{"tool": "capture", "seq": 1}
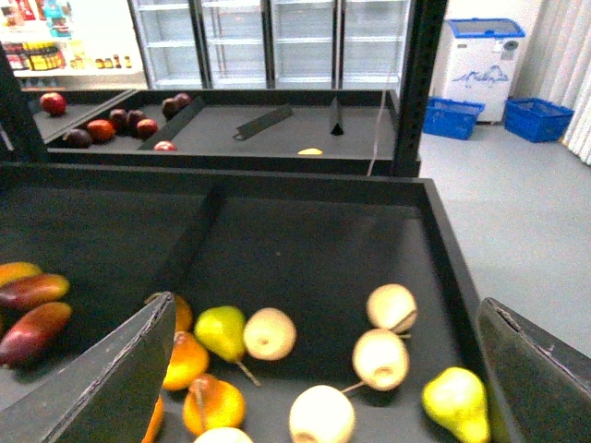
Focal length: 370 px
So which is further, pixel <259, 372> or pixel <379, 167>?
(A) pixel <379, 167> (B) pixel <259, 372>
A
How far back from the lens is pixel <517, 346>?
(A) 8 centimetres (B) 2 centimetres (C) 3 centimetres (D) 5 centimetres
A
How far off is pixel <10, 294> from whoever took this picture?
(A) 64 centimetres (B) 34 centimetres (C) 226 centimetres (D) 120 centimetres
A
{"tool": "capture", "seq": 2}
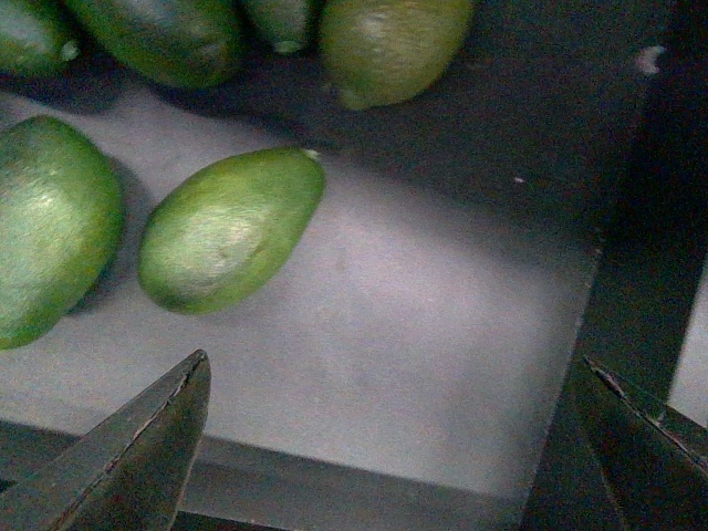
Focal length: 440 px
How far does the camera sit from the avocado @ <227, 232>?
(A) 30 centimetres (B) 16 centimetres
B
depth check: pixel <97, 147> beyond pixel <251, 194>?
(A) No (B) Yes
B
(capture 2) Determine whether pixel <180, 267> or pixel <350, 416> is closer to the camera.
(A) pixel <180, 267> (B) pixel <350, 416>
A
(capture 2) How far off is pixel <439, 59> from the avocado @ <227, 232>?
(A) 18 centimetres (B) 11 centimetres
B
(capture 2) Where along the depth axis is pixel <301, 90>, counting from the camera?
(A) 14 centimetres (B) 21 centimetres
B
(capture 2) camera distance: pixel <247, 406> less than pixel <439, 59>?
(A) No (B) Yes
A
